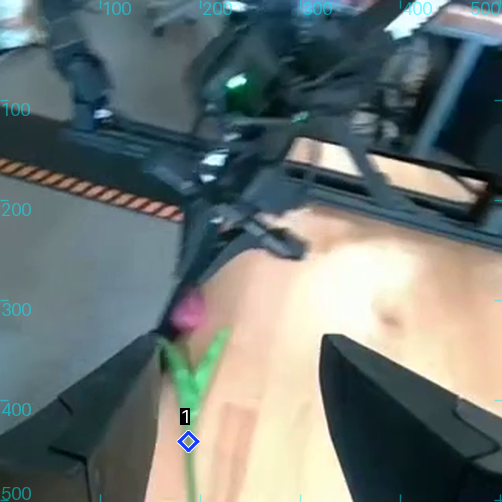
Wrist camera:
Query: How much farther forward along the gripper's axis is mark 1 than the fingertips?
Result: Approximately 271 mm.
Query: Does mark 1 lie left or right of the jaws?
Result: Left.
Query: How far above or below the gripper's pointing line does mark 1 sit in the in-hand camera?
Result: Down 241 mm.
